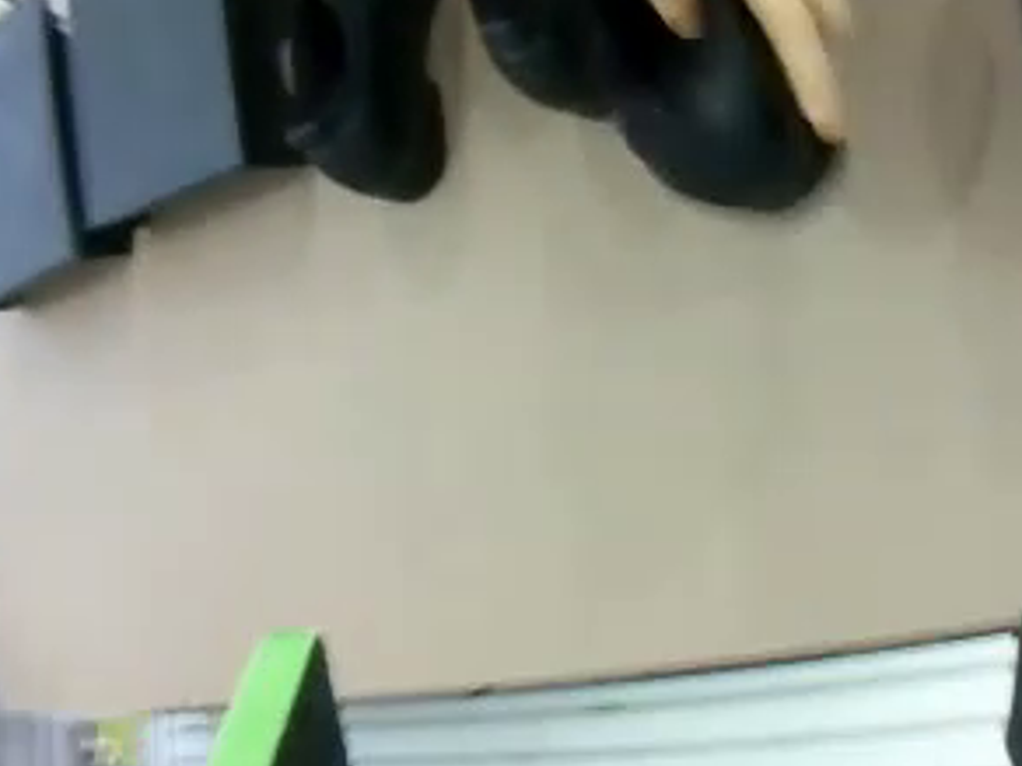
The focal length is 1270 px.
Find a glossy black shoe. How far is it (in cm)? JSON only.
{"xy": [362, 103], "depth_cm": 75.0}
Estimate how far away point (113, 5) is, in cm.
93.3
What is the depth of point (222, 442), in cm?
89.8
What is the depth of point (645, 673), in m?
0.643
